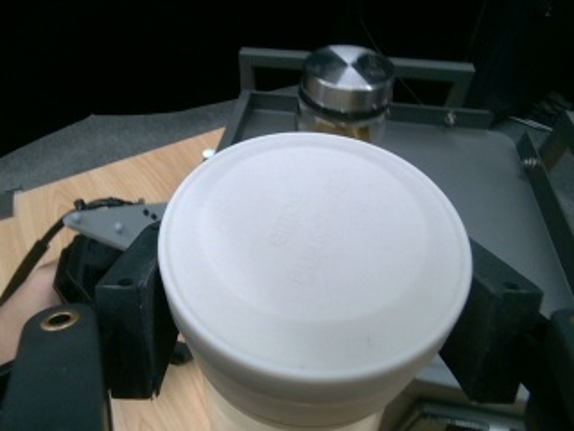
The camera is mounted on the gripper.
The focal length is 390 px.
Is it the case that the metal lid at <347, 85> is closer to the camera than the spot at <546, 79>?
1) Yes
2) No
1)
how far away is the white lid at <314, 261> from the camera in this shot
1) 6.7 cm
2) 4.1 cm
1)
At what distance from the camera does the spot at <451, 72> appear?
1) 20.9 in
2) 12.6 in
2)
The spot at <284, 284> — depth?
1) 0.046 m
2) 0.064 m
2)
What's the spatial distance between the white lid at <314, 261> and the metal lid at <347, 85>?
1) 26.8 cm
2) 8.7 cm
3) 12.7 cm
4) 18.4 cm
4)
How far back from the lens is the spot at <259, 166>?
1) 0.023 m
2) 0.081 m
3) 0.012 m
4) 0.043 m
2)
